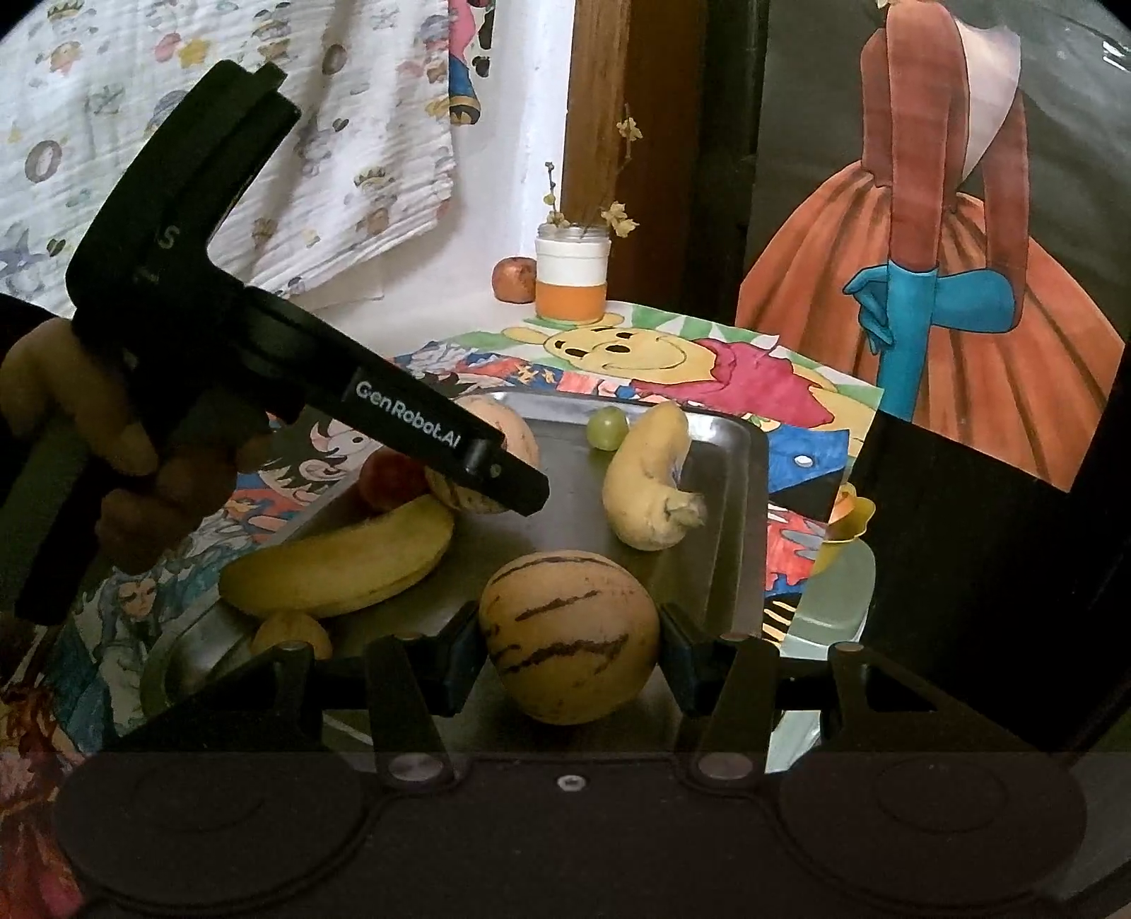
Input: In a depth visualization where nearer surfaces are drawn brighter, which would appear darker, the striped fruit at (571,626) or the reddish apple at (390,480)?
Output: the reddish apple
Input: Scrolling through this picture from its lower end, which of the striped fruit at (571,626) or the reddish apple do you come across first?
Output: the striped fruit
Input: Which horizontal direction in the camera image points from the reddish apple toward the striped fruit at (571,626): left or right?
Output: right
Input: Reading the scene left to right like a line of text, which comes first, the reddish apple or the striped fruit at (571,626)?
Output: the reddish apple
